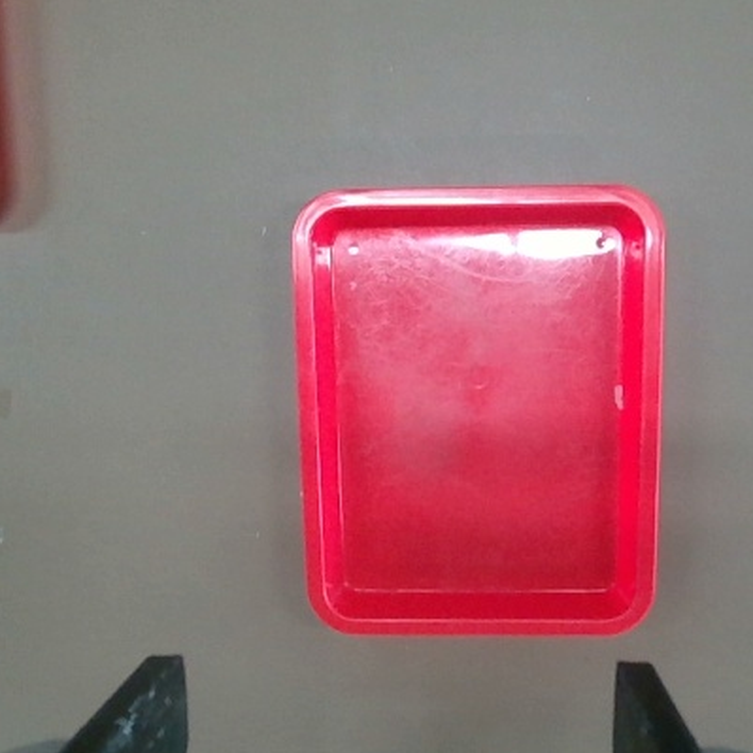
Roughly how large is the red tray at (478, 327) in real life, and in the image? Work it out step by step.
Real size ≈ 33.0 cm
Edges: (478, 189), (478, 633)
Size in pixels = 633 - 189 = 444 px
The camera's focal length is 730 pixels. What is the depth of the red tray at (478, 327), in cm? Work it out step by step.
Depth = focal length × real size / size in pixels = 730 × 33.0 / 444 = 54.3 cm
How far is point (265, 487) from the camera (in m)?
0.580
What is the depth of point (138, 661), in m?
0.606
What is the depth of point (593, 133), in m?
0.530
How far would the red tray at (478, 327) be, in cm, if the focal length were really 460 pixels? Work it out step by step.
Depth = focal length × real size / size in pixels = 460 × 33.0 / 444 = 34.2 cm
